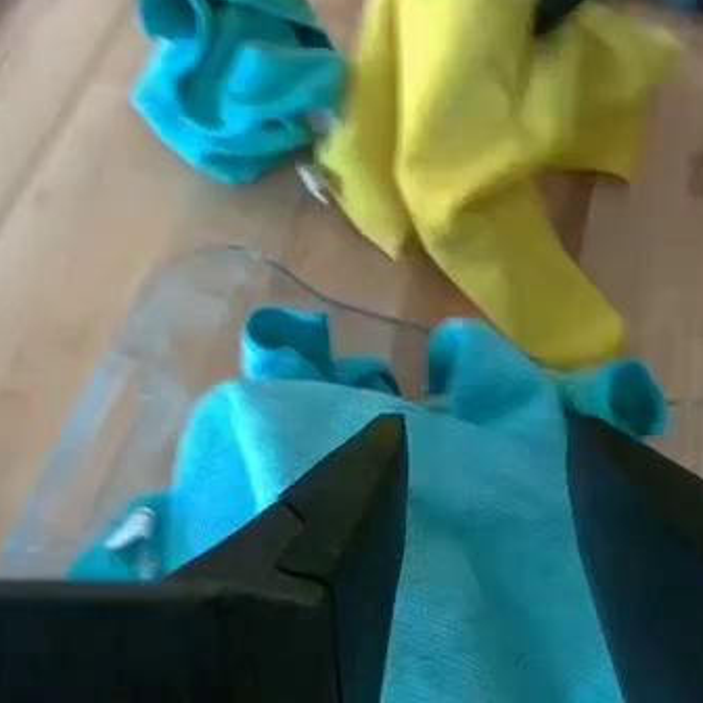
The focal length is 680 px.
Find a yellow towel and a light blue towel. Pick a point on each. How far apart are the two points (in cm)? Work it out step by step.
Yellow towel: at (482, 103), depth ~ 36.5 cm
Light blue towel: at (245, 67), depth ~ 32.9 cm
Difference in the image plane ~ 11.8 cm
Depth difference = 36.5 - 32.9 = 3.6 cm
Distance = sqrt(difference in the image plane**2 + depth difference**2) = sqrt(11.8**2 + 3.6**2) = 12.3 cm
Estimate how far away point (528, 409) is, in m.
0.241
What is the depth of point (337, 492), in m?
0.076
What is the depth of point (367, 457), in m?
0.086
